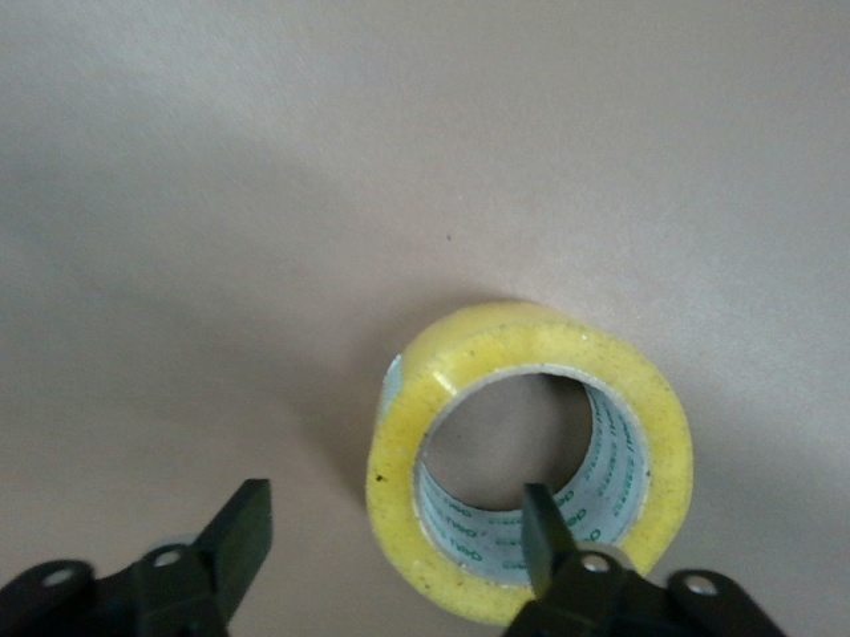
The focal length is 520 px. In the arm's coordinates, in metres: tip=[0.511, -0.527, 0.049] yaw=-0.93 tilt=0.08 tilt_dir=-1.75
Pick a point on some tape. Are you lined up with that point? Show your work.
Tape: pixel (456, 550)
Spot straight below the gripper: (396, 518)
Gap right in the picture ≈ 0.020 m
Gap up in the picture ≈ -0.016 m
Picture right, in the arm's axes = (cos(yaw), sin(yaw)) = (cos(-0.93), sin(-0.93)) = (0.598, -0.802)
Picture up, in the arm's axes = (-sin(yaw), cos(yaw)) = (0.802, 0.598)
Move = gap right × picture right + gap up × picture up = 0.020 × (0.598, -0.802) + (-0.016) × (0.802, 0.598) = (-0.001, -0.026) m
Target = tip + move = (0.511, -0.527) + (-0.001, -0.026) = (0.510, -0.553) m
Length of the move = √((-0.001)² + (-0.026)²) = 0.026 m
Lined up (within 0.02 m)? 0.026 ≥ 0.02, so no
